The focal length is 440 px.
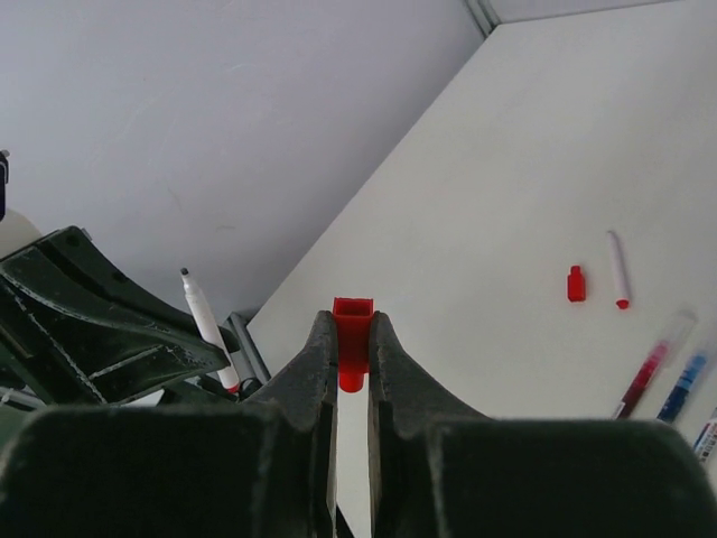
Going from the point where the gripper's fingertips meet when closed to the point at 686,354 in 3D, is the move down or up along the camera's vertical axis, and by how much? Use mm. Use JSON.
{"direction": "down", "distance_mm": 47}

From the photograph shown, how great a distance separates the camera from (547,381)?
1.236 ft

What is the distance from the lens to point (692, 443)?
3.3 centimetres

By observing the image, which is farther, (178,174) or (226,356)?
(178,174)

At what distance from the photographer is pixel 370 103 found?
79.5 cm

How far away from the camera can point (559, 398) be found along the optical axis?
1.188 feet

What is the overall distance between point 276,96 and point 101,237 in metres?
0.358

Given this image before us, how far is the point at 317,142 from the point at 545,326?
52.8cm

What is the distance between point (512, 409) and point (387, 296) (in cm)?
23.2

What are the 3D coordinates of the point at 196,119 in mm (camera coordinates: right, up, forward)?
(-259, 234, 681)

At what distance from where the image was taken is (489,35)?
831 mm

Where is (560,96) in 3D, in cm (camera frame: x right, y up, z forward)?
(25.9, 22.4, 56.5)

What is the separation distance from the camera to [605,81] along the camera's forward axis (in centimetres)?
52.9

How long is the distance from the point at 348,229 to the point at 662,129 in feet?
1.449

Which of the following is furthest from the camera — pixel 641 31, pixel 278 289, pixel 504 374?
pixel 278 289

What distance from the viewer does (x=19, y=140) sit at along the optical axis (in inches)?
23.43

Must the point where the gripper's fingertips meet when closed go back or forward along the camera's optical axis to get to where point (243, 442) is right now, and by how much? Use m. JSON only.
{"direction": "back", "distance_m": 0.115}

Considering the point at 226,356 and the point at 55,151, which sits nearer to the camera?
the point at 226,356

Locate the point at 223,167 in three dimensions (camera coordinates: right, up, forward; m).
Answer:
(-0.231, 0.168, 0.726)

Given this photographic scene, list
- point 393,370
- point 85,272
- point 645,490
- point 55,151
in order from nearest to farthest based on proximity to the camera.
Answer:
point 645,490, point 393,370, point 85,272, point 55,151

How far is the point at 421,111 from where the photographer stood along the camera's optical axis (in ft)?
2.773

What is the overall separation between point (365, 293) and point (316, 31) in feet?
1.442

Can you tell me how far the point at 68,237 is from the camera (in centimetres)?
24.9

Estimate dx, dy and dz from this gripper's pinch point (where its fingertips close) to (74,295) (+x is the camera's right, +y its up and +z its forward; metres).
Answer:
(-0.153, 0.003, 0.083)

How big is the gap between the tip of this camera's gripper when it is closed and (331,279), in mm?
529

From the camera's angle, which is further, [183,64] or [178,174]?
[178,174]
